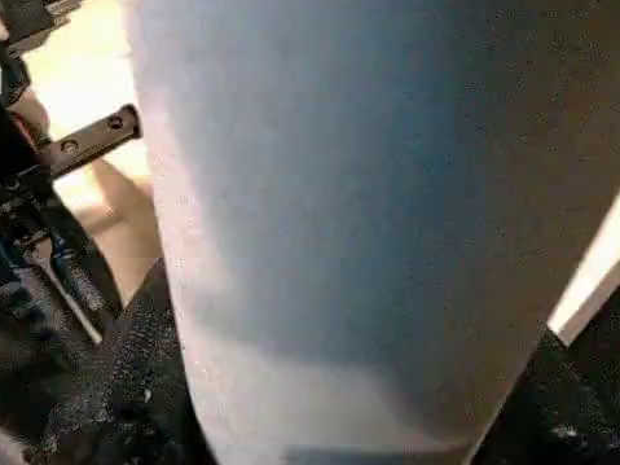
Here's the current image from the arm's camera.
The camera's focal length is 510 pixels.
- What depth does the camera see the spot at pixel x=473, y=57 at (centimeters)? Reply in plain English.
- Looks like 3.8 centimetres.
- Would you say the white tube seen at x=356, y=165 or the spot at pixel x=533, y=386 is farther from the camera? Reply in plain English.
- The spot at pixel x=533, y=386 lies farther out.
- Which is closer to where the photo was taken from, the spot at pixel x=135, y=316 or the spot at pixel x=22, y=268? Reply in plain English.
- The nearer one is the spot at pixel x=135, y=316.
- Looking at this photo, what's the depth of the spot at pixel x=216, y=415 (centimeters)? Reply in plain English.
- Estimated at 7.0 centimetres.
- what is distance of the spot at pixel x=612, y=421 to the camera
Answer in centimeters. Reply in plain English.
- It's about 7.2 centimetres away.
